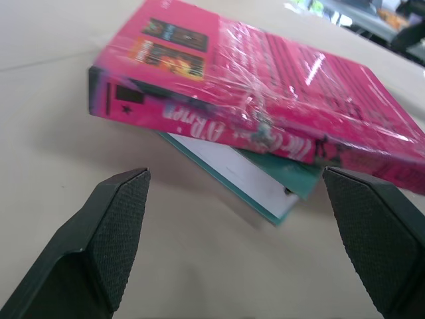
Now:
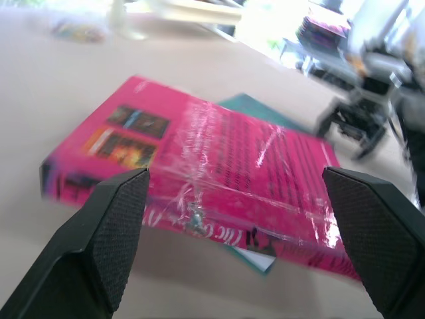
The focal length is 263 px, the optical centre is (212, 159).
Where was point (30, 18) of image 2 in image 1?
out of view
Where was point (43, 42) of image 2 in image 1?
out of view
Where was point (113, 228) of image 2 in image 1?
on the gripper
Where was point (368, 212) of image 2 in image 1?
on the gripper
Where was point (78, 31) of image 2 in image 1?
out of view
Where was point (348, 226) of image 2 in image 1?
on the gripper
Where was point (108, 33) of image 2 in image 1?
out of view
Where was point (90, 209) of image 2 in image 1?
on the gripper
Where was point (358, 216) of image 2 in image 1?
on the gripper
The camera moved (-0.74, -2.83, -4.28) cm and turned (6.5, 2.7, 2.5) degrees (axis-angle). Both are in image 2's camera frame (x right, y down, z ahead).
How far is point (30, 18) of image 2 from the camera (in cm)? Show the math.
Same point in image 1: out of view, so can't triangulate
Estimated depth ≈ 44.8 cm
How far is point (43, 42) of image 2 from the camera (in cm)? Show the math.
Same point in image 1: out of view, so can't triangulate
Estimated depth ≈ 39.6 cm
